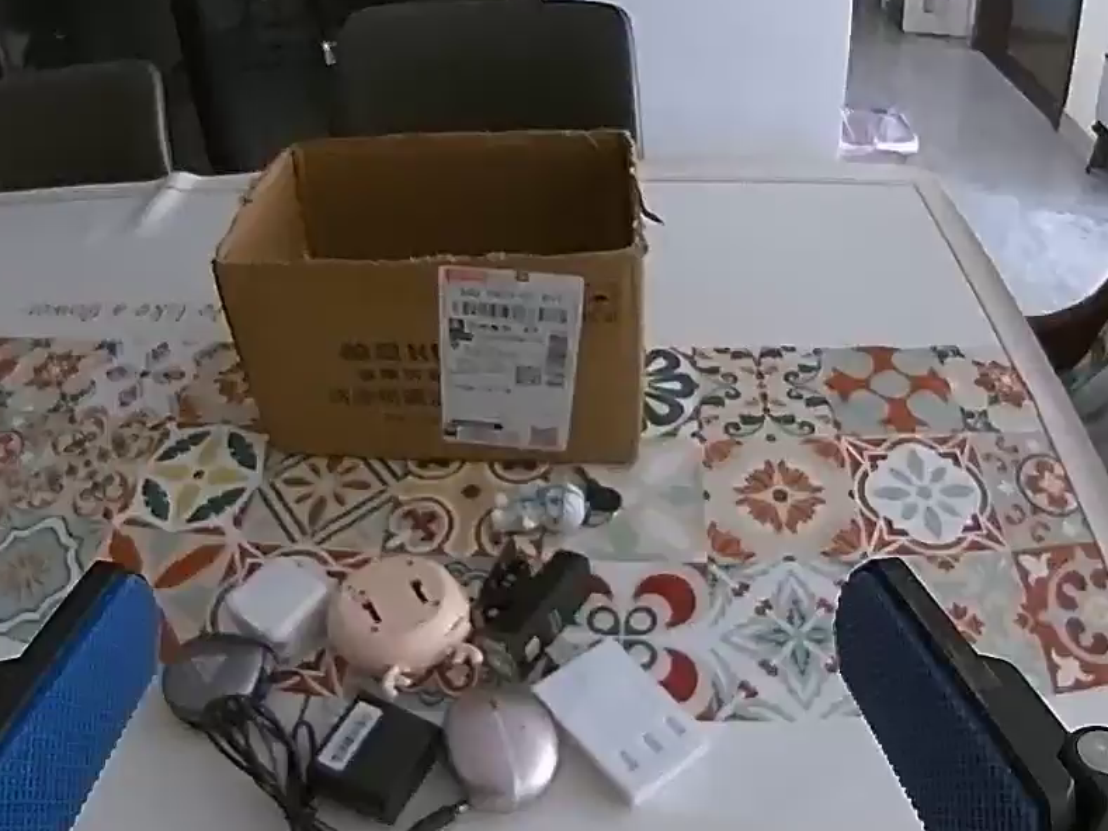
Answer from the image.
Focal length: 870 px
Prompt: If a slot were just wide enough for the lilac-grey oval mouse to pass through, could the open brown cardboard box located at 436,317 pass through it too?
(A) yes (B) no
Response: (B)

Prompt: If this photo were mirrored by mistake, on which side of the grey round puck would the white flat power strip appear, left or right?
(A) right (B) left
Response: (B)

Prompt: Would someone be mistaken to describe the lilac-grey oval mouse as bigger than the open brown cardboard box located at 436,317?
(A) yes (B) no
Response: (A)

